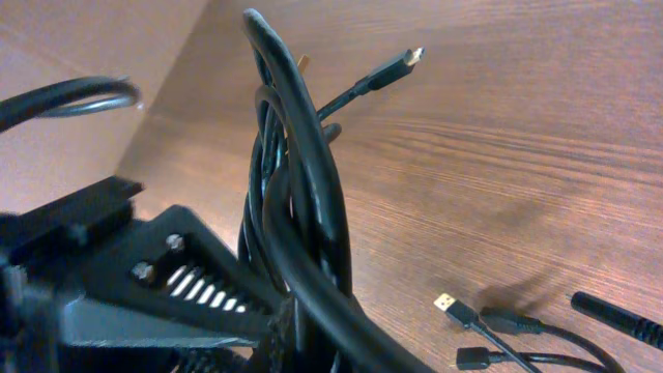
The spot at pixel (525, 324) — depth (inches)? 9.7 in
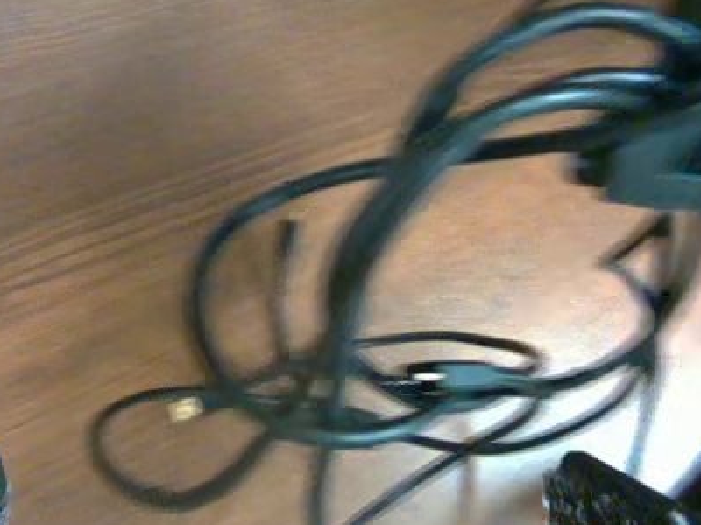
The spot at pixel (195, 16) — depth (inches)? 17.3 in
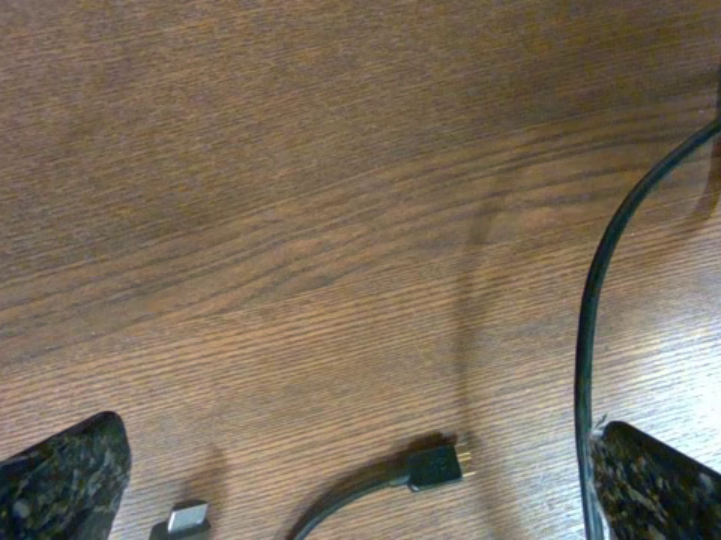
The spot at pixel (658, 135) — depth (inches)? 8.3 in
